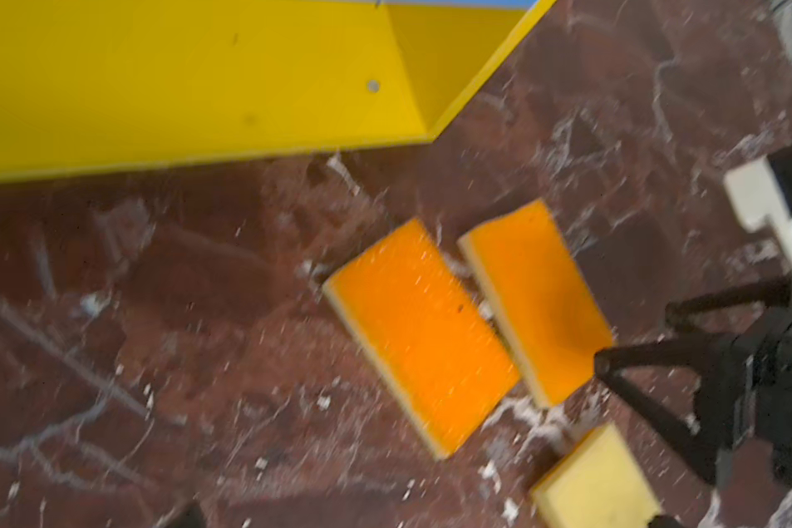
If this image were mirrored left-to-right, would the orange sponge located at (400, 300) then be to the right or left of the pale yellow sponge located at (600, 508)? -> right
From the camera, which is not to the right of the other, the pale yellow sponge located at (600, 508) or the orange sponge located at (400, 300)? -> the orange sponge
